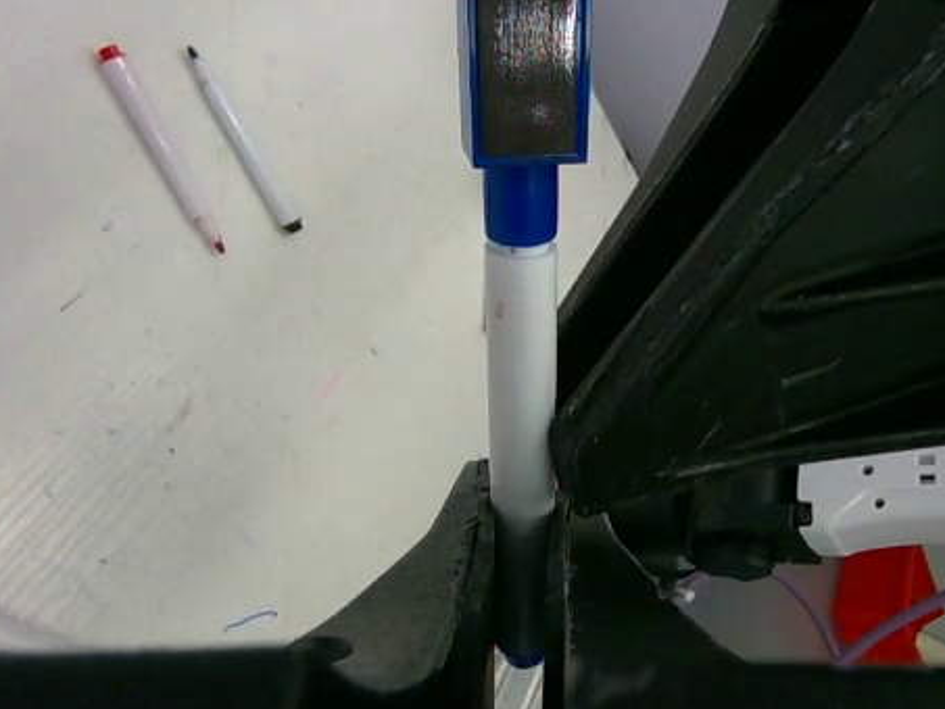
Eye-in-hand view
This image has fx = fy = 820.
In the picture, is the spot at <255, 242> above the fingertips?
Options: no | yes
yes

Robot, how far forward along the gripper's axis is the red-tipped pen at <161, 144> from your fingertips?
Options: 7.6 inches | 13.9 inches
7.6 inches

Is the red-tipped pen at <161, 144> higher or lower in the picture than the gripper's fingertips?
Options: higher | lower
higher

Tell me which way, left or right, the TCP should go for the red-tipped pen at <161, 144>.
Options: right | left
left

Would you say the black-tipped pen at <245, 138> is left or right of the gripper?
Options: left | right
left

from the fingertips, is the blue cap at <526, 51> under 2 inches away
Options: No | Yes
No

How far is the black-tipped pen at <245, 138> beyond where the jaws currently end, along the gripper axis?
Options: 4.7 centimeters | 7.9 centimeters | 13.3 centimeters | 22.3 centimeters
22.3 centimeters

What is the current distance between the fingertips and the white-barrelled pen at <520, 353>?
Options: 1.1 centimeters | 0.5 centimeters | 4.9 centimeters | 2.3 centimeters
4.9 centimeters

